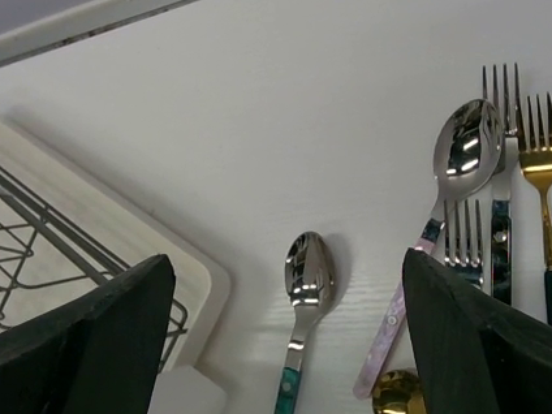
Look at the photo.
Operator: Seen from the camera, in which direction would pushing the teal-handled spoon at <297, 333> sideways first bring it nearer to the gold spoon at <395, 410>: left or right?
Robot: Right
Operator: Were the wrist camera rolled upside down about its lens axis, would the teal-handled spoon at <297, 333> show up to the left or right of the pink-handled spoon at <461, 151>?
Robot: Right
Operator: Would shifting the gripper slightly rightward, as seen by the camera, bring it nearer to the pink-handled spoon at <461, 151>?
Robot: Yes
Operator: If the gold spoon at <395, 410> is the target, which direction of camera turn would worsen the aim, right or left?
Robot: Left
